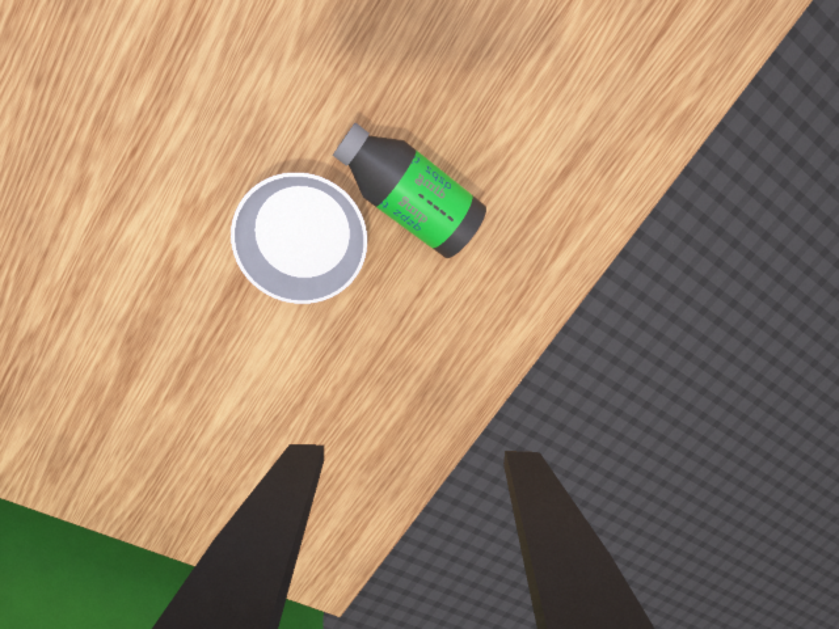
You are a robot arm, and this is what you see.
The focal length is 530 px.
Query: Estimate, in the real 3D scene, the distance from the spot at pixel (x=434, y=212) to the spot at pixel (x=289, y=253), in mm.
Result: Approx. 133 mm.
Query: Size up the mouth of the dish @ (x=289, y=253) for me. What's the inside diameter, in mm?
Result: Approx. 100 mm.
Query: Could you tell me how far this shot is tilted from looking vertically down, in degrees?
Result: Approx. 22 degrees.
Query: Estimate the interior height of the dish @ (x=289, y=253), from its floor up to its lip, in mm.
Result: Approx. 28 mm.
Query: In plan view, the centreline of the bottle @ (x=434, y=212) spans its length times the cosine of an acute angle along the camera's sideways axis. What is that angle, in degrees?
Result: Approx. 38 degrees.
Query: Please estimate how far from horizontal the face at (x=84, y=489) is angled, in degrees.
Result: Approx. 0 degrees.
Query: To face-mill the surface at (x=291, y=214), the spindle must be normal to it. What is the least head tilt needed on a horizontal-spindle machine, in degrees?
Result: Approx. 90 degrees.
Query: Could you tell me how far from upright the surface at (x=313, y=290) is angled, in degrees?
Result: Approx. 22 degrees.
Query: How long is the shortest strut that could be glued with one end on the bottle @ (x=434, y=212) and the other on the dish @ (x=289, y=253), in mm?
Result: Approx. 8 mm.
